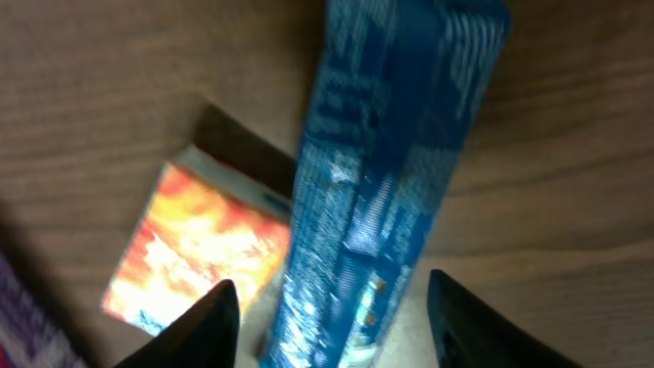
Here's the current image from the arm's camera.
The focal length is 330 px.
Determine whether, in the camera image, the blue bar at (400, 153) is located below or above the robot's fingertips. above
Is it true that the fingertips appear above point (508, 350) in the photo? yes
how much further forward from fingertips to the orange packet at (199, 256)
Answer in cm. ~2.9 cm
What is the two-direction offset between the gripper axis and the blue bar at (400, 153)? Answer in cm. 2.1 cm to the right / 4.0 cm up
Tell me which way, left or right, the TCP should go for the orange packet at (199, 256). left
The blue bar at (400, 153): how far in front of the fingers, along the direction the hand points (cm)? ~1.7 cm
